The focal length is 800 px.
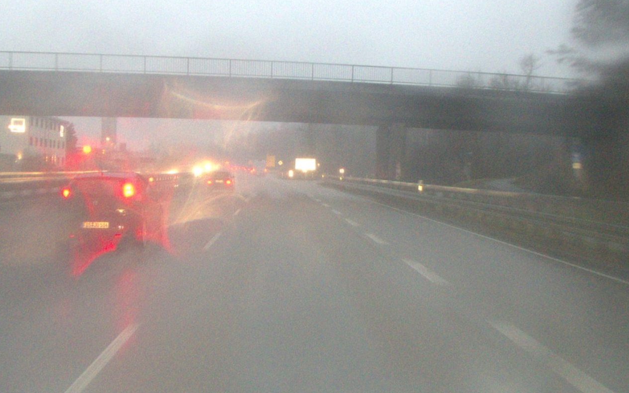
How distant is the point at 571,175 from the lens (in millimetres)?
49020

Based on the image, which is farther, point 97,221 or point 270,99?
point 270,99

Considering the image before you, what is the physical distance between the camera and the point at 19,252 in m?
13.1

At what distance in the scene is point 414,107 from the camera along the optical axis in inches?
2016

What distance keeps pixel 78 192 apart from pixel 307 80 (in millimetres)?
34728

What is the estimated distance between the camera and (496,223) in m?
24.6

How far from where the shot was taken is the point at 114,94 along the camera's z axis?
47583 mm

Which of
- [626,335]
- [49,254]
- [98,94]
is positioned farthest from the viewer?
[98,94]

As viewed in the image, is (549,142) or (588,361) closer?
(588,361)

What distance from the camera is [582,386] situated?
6015 mm

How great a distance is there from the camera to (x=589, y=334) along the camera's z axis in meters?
7.80

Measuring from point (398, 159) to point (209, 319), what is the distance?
43485mm

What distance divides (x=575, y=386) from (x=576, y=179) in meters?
45.2

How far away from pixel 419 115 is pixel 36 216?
40.2 m

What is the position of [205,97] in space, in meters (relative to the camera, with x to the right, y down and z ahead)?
(-6.64, -5.77, 48.62)

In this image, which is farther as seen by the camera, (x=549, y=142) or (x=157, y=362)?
(x=549, y=142)

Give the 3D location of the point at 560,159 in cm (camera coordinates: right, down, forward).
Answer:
(1499, -218, 4916)

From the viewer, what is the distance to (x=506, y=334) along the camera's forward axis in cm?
776

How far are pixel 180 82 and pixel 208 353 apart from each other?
4062 centimetres

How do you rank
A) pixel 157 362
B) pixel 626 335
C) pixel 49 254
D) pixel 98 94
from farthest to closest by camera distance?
pixel 98 94 → pixel 49 254 → pixel 626 335 → pixel 157 362

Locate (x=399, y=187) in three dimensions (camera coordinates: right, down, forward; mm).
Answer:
(3783, -385, 35574)

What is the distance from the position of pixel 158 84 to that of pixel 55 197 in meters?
33.5

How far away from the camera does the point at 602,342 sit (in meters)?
7.40
